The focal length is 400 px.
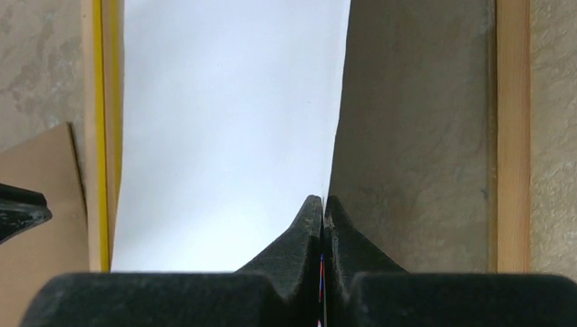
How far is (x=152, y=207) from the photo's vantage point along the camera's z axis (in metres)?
0.33

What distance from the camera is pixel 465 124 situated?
211 millimetres

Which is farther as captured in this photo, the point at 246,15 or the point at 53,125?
the point at 53,125

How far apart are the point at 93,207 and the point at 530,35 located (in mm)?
365

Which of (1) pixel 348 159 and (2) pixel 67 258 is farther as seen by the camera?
(2) pixel 67 258

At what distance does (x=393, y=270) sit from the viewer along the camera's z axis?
78 mm

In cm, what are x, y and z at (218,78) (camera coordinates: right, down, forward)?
(-4.9, -6.1, 28.9)

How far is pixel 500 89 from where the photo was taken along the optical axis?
0.19m

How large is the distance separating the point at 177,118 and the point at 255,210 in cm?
9.7

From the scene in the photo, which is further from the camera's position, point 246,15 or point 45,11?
point 45,11

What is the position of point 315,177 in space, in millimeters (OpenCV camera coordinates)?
(17, 9, 244)

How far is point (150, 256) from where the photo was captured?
327 mm

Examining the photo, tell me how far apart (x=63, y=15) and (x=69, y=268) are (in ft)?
0.78

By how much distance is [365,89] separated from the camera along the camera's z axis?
240mm

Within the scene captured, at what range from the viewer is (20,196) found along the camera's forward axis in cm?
33.9

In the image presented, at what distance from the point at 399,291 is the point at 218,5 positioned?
0.29 metres

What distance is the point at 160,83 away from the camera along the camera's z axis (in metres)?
0.32

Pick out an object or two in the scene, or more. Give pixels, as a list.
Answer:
- clear pane (416,101)
